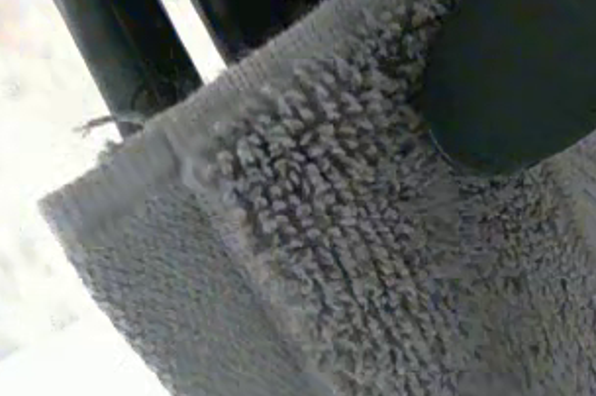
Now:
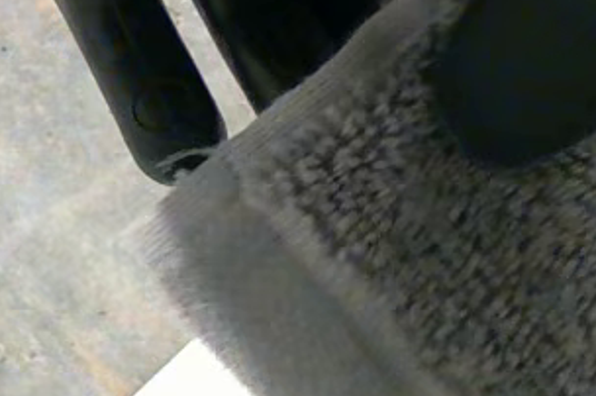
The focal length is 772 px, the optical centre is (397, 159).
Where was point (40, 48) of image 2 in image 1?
[74, 62]
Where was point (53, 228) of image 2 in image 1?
[36, 195]
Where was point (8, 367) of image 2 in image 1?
out of view
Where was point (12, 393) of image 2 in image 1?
out of view
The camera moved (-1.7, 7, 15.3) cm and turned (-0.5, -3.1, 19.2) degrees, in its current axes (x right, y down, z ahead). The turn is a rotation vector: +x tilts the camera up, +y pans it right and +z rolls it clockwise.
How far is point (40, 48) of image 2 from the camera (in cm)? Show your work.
In image 1: (74, 62)
Lens distortion: small
Without the rotation = (74, 62) rotated by (0.5, 3.1, -19.2) degrees = (107, 160)
Parallax in y = 160 − 48 = 112 px
Pixels from centre = 160 − 159 = 1 px
Depth = (focal length × move down − pixels from centre × move ahead) / parallax = (772 × 7 − 1 × 15.3) / 112 = (5404 − 15.3) / 112 = 5388.7 / 112 = 48.1 cm
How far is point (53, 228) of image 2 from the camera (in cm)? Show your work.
In image 1: (36, 195)
Lens distortion: small
Without the rotation = (36, 195) rotated by (0.5, 3.1, -19.2) degrees = (115, 295)
Parallax in y = 295 − 228 = 67 px
Pixels from centre = 295 − 159 = 136 px
Depth = (focal length × move down − pixels from centre × move ahead) / parallax = (772 × 7 − 136 × 15.3) / 67 = (5404 − 2080.8) / 67 = 3323.2 / 67 = 49.6 cm
